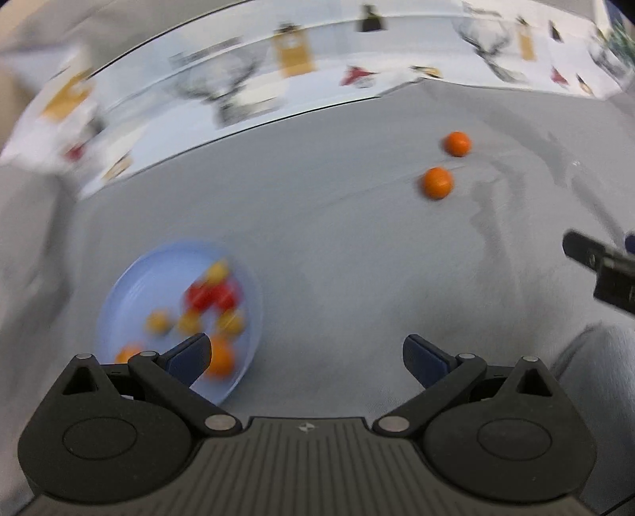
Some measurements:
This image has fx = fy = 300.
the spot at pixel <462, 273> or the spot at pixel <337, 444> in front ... the spot at pixel <337, 444>
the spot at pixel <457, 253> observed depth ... 28.7cm
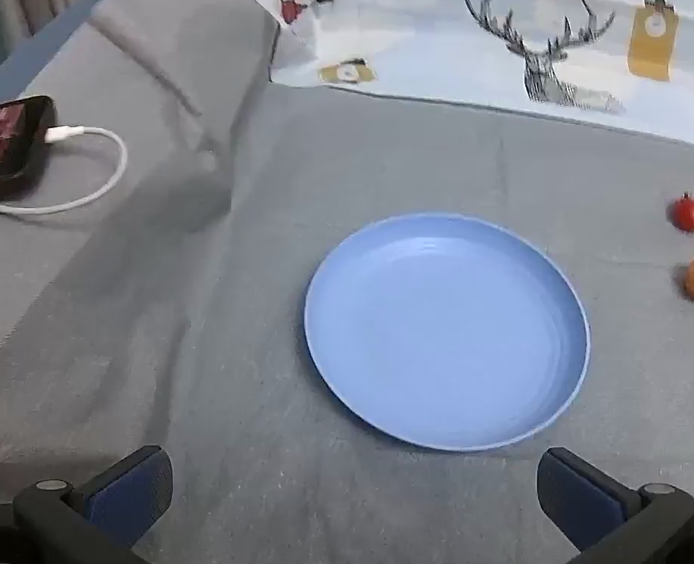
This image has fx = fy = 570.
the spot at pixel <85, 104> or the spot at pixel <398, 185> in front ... the spot at pixel <85, 104>
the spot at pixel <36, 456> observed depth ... 22.8cm
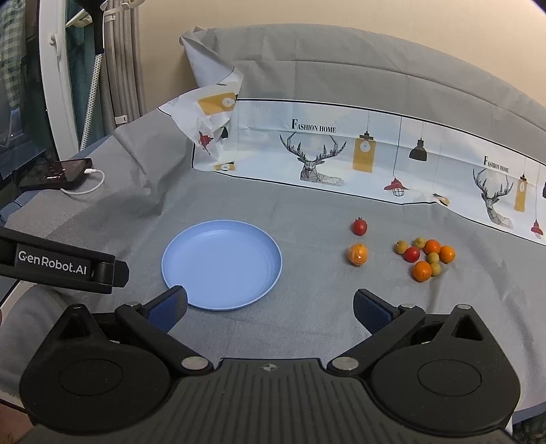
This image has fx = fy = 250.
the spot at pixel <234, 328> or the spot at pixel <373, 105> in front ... the spot at pixel <234, 328>
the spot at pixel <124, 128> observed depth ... 41.9cm
